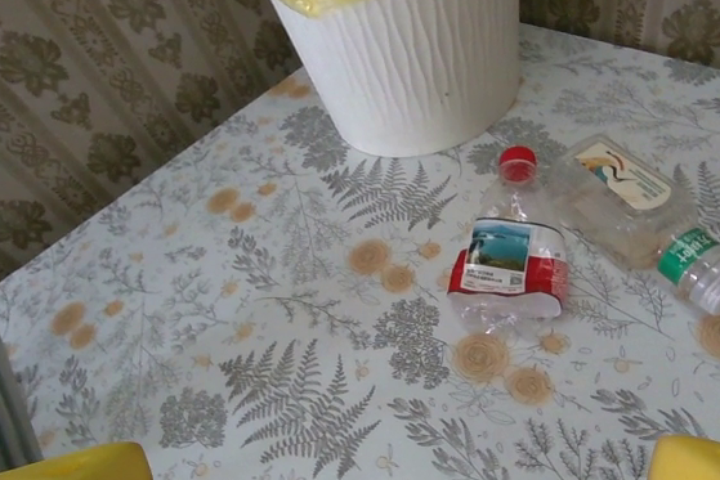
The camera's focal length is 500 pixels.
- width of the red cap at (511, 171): 3.1 centimetres
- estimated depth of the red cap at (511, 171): 43.5 centimetres
